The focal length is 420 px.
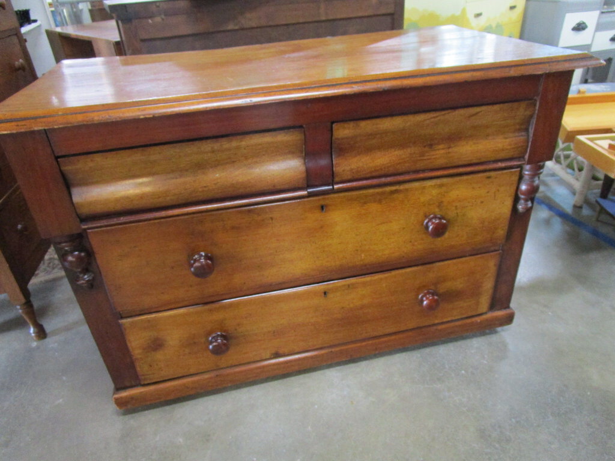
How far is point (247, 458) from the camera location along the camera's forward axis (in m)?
1.00

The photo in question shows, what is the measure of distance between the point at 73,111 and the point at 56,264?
1230mm

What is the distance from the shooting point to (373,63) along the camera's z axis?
0.93 m

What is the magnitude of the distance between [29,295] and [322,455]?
3.37ft

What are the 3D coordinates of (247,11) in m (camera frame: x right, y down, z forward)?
(-0.21, -0.76, 1.46)

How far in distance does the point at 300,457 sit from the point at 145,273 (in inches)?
22.3

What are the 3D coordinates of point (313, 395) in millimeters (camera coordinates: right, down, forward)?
(17, 450, 1143)

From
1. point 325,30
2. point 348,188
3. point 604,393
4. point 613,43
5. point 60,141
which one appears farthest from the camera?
point 613,43

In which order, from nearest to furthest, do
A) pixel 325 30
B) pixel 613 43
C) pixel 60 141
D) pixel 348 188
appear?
pixel 60 141
pixel 348 188
pixel 325 30
pixel 613 43

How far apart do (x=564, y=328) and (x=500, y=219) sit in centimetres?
50

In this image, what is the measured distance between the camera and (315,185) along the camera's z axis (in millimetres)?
913

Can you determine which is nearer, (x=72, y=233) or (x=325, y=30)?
(x=72, y=233)

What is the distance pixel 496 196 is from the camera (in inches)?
40.9

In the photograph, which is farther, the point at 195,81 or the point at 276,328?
the point at 276,328

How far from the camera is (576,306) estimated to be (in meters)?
1.38

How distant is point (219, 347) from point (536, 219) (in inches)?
59.0

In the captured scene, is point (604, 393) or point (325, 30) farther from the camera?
point (325, 30)

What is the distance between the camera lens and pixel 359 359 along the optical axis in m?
1.24

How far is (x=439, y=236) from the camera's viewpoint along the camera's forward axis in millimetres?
1017

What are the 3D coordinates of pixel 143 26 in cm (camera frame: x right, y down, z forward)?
(-54, -67, 138)

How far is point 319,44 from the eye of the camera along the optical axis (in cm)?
120

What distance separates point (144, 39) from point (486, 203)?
120cm

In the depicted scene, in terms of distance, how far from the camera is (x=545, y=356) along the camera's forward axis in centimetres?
121
